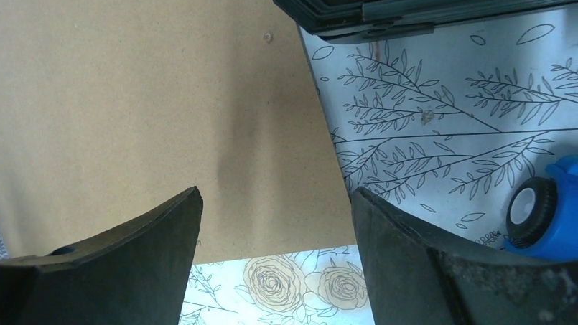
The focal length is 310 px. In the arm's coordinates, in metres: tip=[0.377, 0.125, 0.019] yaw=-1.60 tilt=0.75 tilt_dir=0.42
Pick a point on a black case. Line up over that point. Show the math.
Black case: pixel (359, 11)
Going straight down, the gripper lands at: (287, 184)
Offset right in the image ≈ 0.041 m
Offset up in the image ≈ 0.071 m
Image right, in the arm's axes = (cos(yaw), sin(yaw)) = (cos(-1.60), sin(-1.60)) = (-0.029, -1.000)
Image up, in the arm's axes = (-sin(yaw), cos(yaw)) = (1.000, -0.029)
Move = offset right × image right + offset up × image up = 0.041 × (-0.029, -1.000) + 0.071 × (1.000, -0.029) = (0.070, -0.043) m
New position = tip + move = (0.377, 0.125) + (0.070, -0.043) = (0.447, 0.082) m
Distance to move = √(0.070² + (-0.043)²) = 0.082 m
Lined up already (within 0.02 m)? 0.082 ≥ 0.02, so no
